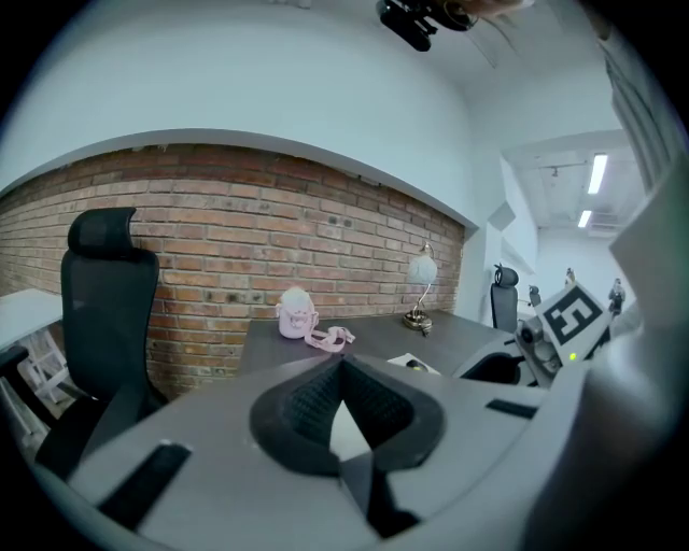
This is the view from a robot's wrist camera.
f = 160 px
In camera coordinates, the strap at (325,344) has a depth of 479 millimeters.
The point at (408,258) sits 892 millimeters from the camera.
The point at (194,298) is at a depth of 480 millimeters.
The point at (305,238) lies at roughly 641 millimeters from the camera.
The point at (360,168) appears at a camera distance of 602 millimeters.
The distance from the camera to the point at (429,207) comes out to 926 millimeters.
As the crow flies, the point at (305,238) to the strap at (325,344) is 413 millimeters.
